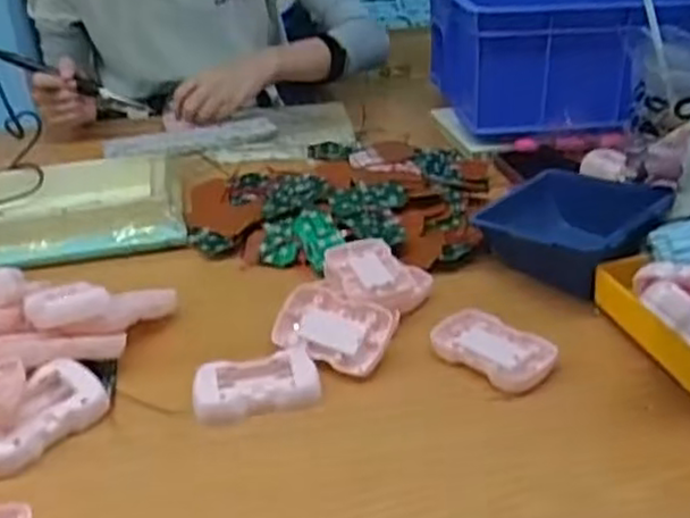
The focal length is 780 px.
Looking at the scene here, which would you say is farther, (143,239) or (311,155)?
(311,155)

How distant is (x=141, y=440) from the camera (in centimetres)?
52.3

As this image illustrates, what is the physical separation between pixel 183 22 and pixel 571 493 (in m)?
0.893

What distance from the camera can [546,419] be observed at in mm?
515

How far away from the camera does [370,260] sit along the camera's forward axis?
64.7cm

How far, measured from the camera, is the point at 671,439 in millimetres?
491

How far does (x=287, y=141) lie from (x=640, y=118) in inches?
16.37

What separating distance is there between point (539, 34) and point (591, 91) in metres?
0.090

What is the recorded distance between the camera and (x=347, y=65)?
3.617 ft

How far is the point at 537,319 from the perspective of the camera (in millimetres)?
613

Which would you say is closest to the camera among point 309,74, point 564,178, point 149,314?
point 149,314

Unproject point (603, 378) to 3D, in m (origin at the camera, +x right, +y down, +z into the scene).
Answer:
(0.183, 0.085, 0.542)

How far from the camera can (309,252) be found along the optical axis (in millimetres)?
703

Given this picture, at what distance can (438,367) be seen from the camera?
562 mm

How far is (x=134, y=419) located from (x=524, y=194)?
15.38 inches

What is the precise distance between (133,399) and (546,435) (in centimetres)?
28.5

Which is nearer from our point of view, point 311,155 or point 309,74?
point 311,155

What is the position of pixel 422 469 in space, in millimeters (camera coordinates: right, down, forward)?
(49, 132, 486)

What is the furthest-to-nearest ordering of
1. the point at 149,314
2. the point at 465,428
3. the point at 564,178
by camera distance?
the point at 564,178 → the point at 149,314 → the point at 465,428

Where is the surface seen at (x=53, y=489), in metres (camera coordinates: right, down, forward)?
(-0.176, 0.140, 0.483)

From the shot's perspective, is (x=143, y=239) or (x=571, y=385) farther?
(x=143, y=239)

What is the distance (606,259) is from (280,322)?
0.259m

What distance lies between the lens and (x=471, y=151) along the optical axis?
2.950 feet
